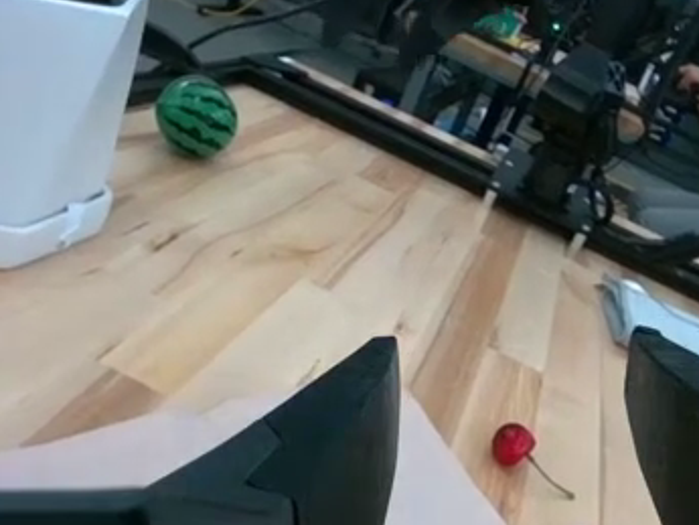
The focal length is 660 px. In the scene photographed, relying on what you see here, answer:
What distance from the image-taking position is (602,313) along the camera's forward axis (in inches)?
22.45

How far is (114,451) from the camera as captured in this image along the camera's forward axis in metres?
0.285

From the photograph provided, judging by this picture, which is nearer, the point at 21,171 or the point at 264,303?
the point at 21,171

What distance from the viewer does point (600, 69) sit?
626mm

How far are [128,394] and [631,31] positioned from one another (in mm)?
554

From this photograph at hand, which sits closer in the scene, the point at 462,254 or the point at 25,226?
the point at 25,226

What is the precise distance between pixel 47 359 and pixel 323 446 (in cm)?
28.4

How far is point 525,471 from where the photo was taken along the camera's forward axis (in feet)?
1.160

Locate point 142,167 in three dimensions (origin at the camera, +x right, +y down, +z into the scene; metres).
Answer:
(-0.149, -0.070, 0.508)

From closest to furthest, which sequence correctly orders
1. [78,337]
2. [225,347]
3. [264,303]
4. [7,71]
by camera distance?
[7,71], [78,337], [225,347], [264,303]

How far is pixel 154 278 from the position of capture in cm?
39.7

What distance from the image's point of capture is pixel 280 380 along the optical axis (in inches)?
14.05

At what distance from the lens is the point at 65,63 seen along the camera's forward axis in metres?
0.316

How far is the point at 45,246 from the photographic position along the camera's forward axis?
14.61 inches

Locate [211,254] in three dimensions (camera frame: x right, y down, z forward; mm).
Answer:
(-86, -5, 438)

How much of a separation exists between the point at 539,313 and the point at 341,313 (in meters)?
0.187

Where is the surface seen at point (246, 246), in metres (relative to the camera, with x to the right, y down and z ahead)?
(-0.068, -0.011, 0.461)

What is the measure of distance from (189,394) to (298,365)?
0.213ft

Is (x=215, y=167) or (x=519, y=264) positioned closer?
(x=215, y=167)

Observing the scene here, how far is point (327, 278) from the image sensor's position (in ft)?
1.510

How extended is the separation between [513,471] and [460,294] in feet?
0.585

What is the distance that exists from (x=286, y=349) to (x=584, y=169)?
444 millimetres

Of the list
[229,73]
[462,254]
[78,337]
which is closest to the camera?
[78,337]
